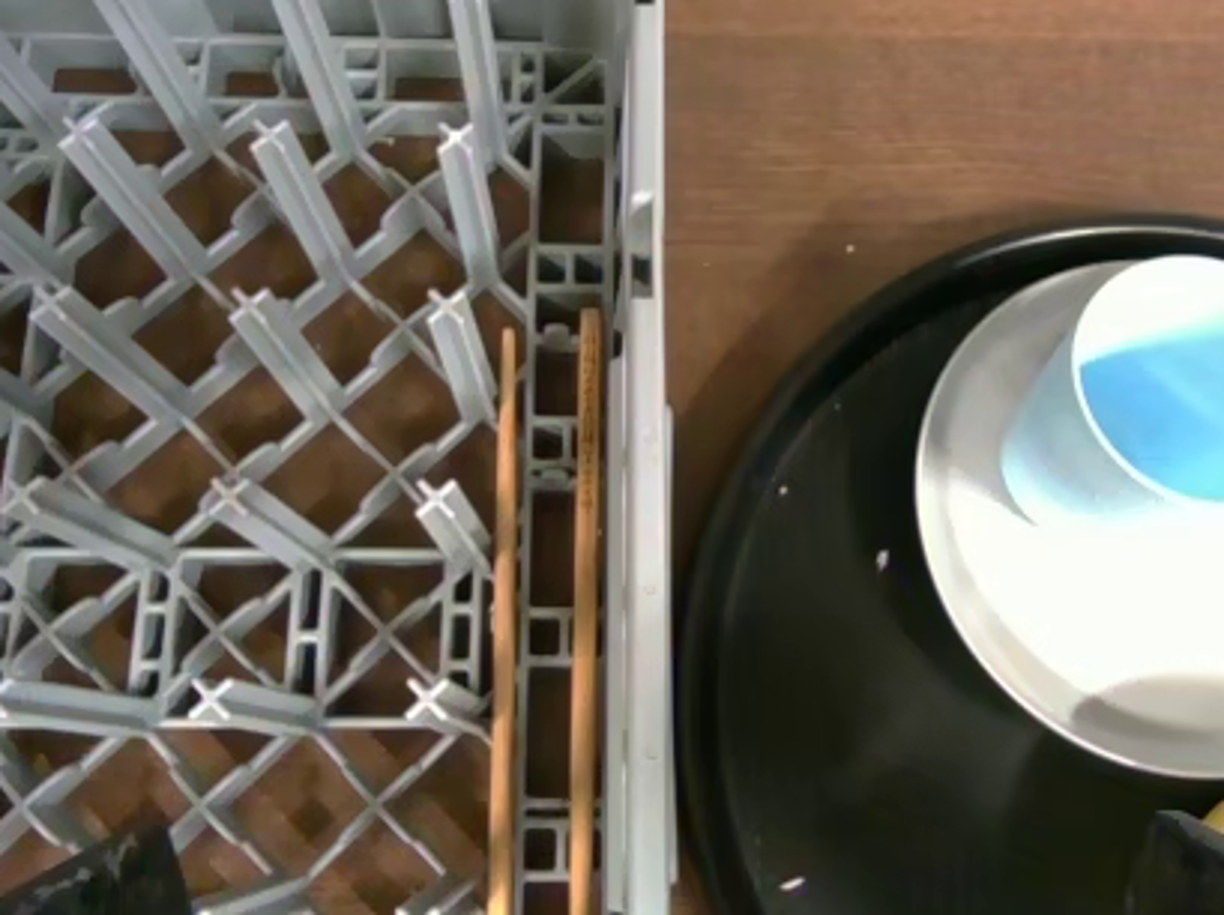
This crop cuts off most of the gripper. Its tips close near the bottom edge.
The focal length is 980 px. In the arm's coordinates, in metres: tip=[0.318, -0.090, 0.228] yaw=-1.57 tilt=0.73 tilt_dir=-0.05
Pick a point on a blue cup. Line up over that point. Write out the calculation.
Blue cup: pixel (1180, 405)
Where the gripper would land: (632, 832)
Error right in the image ≈ 0.173 m
Error up in the image ≈ 0.130 m
Image right, in the arm's axes = (cos(yaw), sin(yaw)) = (cos(-1.57), sin(-1.57)) = (0.001, -1.000)
Image up, in the arm's axes = (-sin(yaw), cos(yaw)) = (1.000, 0.001)
Move = error right × image right + error up × image up = 0.173 × (0.001, -1.000) + 0.130 × (1.000, 0.001) = (0.130, -0.173) m
Goal = tip + move = (0.318, -0.090) + (0.130, -0.173) = (0.448, -0.263) m
Distance to move = √(0.130² + (-0.173)²) = 0.216 m
Already lined up (within 0.02 m)? 0.216 ≥ 0.02, so no
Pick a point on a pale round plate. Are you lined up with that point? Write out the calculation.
Pale round plate: pixel (1207, 647)
Where the gripper would land: (632, 832)
Error right in the image ≈ 0.205 m
Error up in the image ≈ 0.061 m
Image right, in the arm's axes = (cos(yaw), sin(yaw)) = (cos(-1.57), sin(-1.57)) = (0.001, -1.000)
Image up, in the arm's axes = (-sin(yaw), cos(yaw)) = (1.000, 0.001)
Move = error right × image right + error up × image up = 0.205 × (0.001, -1.000) + 0.061 × (1.000, 0.001) = (0.061, -0.205) m
Goal = tip + move = (0.318, -0.090) + (0.061, -0.205) = (0.379, -0.295) m
Distance to move = √(0.061² + (-0.205)²) = 0.214 m
Lined up (within 0.02 m)? 0.214 ≥ 0.02, so no
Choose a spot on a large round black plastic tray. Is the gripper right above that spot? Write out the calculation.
Large round black plastic tray: pixel (914, 835)
Where the gripper would land: (632, 832)
Error right in the image ≈ 0.096 m
Error up in the image ≈ -0.003 m
Image right, in the arm's axes = (cos(yaw), sin(yaw)) = (cos(-1.57), sin(-1.57)) = (0.001, -1.000)
Image up, in the arm's axes = (-sin(yaw), cos(yaw)) = (1.000, 0.001)
Move = error right × image right + error up × image up = 0.096 × (0.001, -1.000) + (-0.003) × (1.000, 0.001) = (-0.003, -0.096) m
Goal = tip + move = (0.318, -0.090) + (-0.003, -0.096) = (0.315, -0.186) m
Distance to move = √((-0.003)² + (-0.096)²) = 0.096 m
Lined up (within 0.02 m)? 0.096 ≥ 0.02, so no
